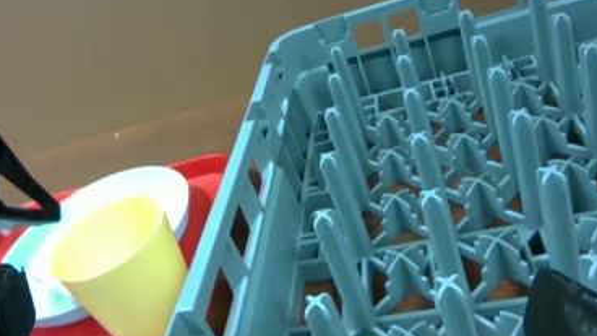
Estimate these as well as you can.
In the photo, the cup is found to the left of the gripper.
Along where the gripper points, the separation between its tips and the cup is 6 inches.
